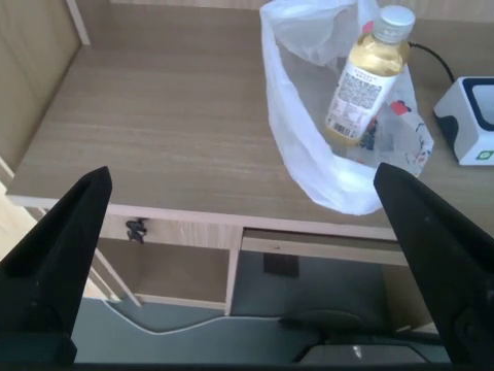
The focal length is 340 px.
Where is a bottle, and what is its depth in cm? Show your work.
Pixel: (380, 51)
Endpoints: (347, 62), (390, 89)
Size in the image = √((390 − 347)² + (89 − 62)²) = 51 px
Actual size ≈ 6.0 cm
Distance from the camera = focal length × actual size ÷ size in the image = 340 × 6.0 ÷ 51 = 40.0 cm
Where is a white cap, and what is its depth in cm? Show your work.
Pixel: (396, 20)
Endpoints: (379, 16), (410, 32)
Size in the image = √((410 − 379)² + (32 − 16)²) = 35 px
Actual size ≈ 3.7 cm
Distance from the camera = focal length × actual size ÷ size in the image = 340 × 3.7 ÷ 35 = 35.9 cm
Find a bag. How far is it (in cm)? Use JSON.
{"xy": [314, 29], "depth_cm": 53.4}
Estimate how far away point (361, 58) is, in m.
0.397
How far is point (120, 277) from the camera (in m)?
0.834
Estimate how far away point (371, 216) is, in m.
0.431
